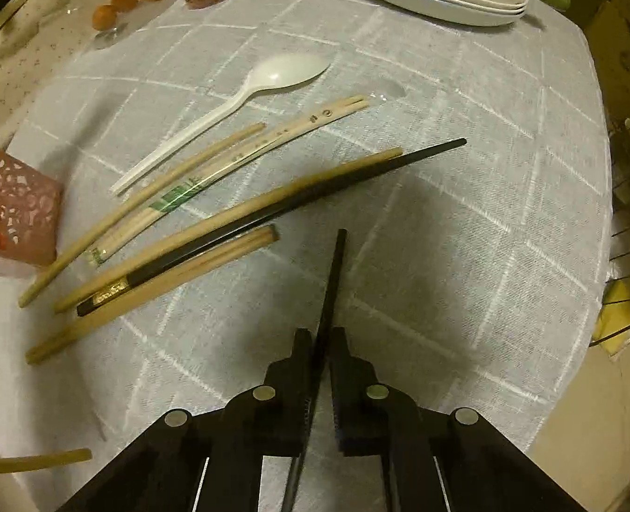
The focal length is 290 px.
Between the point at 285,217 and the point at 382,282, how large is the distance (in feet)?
0.181

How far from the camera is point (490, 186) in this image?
132 millimetres

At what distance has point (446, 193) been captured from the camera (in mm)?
133

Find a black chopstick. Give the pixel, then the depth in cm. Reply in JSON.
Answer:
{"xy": [332, 281], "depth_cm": 13.0}

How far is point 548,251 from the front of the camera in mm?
122

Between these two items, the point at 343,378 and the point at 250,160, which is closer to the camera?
the point at 343,378

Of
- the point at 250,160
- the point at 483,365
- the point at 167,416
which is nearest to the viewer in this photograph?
the point at 167,416

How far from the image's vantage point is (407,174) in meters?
0.136

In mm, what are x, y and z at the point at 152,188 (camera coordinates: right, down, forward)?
(-94, -39, 145)

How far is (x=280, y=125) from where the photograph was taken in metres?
0.146

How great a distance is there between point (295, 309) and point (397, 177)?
0.265 ft

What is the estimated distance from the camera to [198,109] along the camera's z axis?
155 mm

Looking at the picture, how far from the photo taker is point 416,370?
11.9cm

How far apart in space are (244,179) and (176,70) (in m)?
0.125

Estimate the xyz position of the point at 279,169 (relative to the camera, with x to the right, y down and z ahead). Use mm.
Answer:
(-18, -44, 142)

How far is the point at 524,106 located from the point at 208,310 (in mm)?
235

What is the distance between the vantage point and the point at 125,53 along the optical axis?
0.602 ft

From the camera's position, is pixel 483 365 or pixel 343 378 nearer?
pixel 343 378
